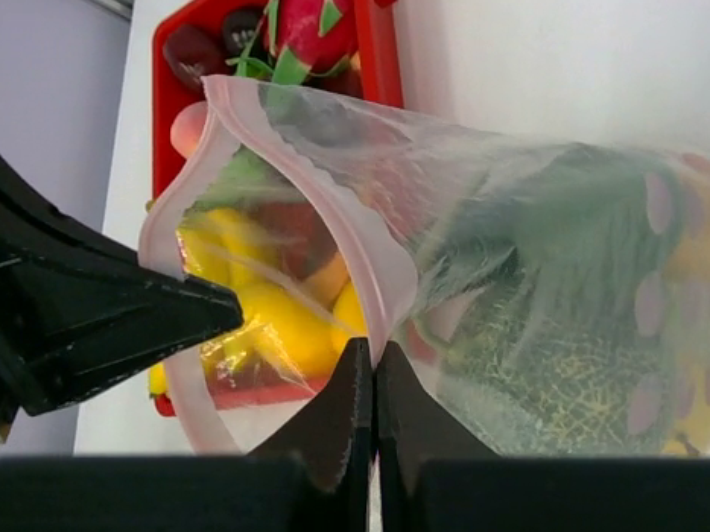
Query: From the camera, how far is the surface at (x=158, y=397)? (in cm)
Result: around 56.7 cm
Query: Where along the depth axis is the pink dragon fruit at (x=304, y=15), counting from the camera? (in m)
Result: around 0.525 m
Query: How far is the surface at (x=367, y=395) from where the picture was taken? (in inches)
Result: around 4.2 in
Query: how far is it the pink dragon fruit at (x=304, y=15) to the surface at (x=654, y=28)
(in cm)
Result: around 28.4 cm
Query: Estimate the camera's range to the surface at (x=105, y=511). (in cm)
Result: around 3.3 cm
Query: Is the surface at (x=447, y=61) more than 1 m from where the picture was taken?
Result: no
